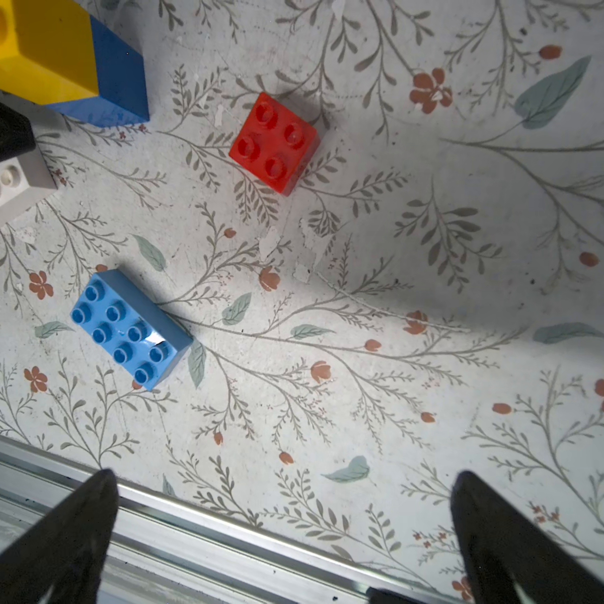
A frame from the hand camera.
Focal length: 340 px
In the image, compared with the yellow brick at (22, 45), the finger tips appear lower.
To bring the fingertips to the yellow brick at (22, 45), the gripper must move 9.3 centimetres left, 10.8 centimetres up and 7.7 centimetres forward.
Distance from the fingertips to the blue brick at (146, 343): 12.8 centimetres.
